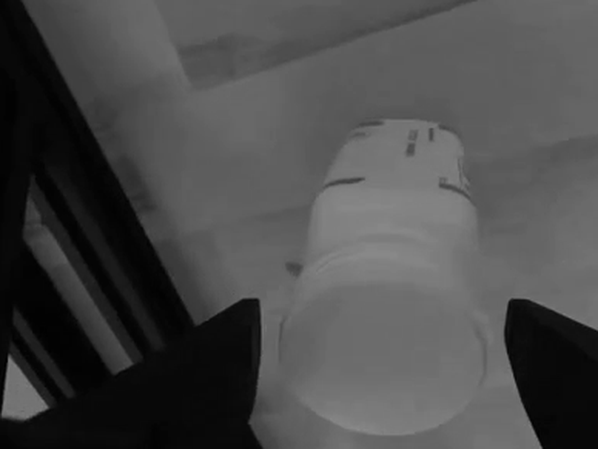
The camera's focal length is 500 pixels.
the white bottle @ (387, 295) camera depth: 0.088 m.
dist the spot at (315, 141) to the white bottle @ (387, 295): 0.087 m.
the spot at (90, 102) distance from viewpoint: 0.178 m.
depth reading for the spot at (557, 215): 0.156 m.
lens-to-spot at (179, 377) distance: 0.070 m.
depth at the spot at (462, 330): 0.086 m.
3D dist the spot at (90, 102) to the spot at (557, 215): 0.162 m.
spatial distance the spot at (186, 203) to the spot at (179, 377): 0.123 m.
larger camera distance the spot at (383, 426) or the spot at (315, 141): The spot at (315, 141).
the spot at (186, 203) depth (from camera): 0.188 m.
